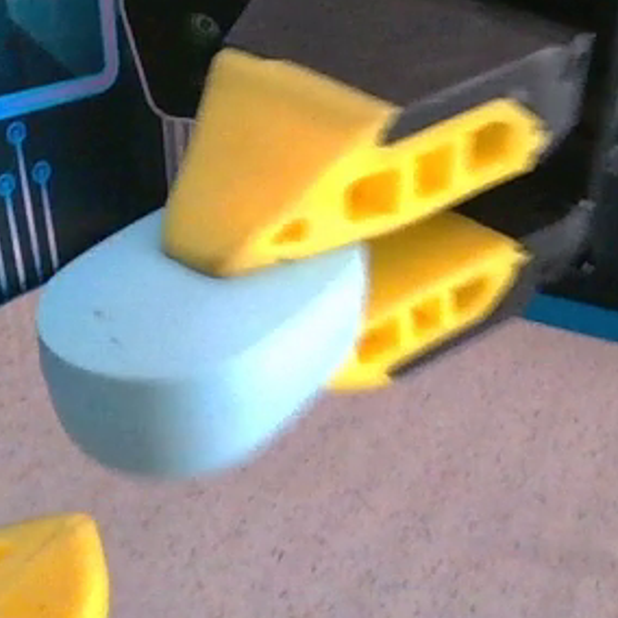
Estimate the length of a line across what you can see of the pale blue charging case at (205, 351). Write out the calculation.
True size ≈ 4.4 cm
Endpoints: (37, 323), (331, 373)
Apparent size = √((331 − 37)² + (373 − 323)²) = 298 px
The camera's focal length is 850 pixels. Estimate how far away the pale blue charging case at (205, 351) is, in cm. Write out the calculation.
Depth = focal length × true size ÷ apparent size = 850 × 4.4 ÷ 298 = 12.6 cm
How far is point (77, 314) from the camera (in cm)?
12.3
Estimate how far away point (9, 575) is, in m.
0.074
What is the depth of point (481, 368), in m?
0.613
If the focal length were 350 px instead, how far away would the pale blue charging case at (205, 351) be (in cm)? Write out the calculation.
Depth = focal length × true size ÷ apparent size = 350 × 4.4 ÷ 298 = 5.2 cm
